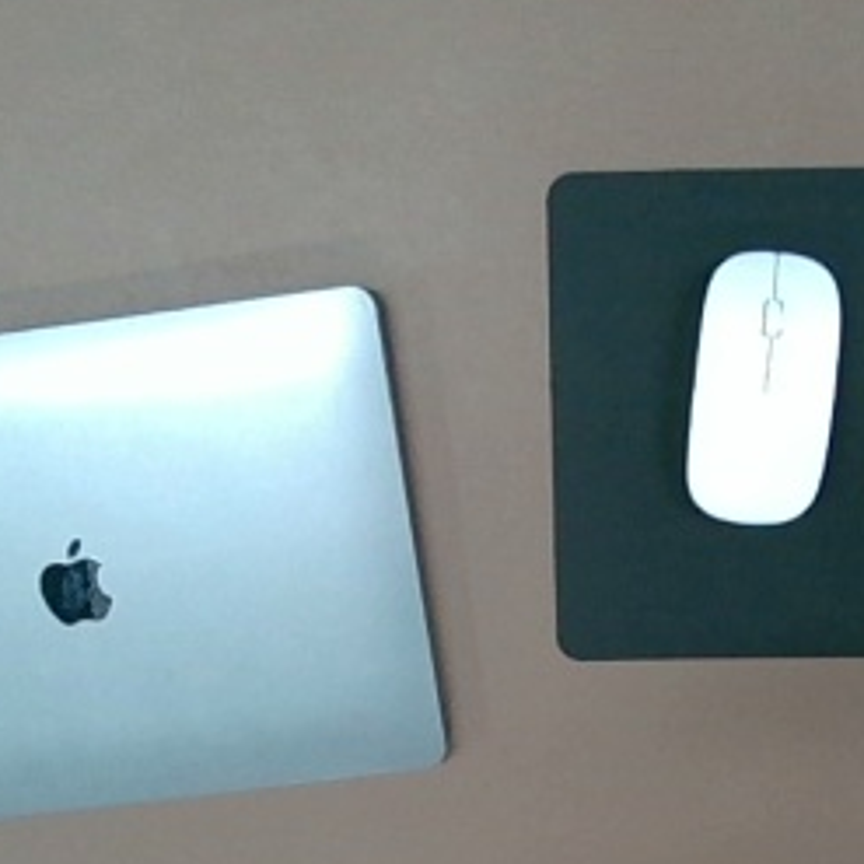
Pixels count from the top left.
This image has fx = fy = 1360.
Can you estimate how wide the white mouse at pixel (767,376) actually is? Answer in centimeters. 5.8 cm
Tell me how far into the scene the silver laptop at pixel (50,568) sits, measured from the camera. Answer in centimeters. 59.1 cm
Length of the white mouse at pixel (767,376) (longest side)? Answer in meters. 0.111 m
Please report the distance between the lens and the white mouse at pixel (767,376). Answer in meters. 0.558 m
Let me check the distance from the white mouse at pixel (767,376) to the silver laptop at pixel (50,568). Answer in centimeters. 32.0 cm
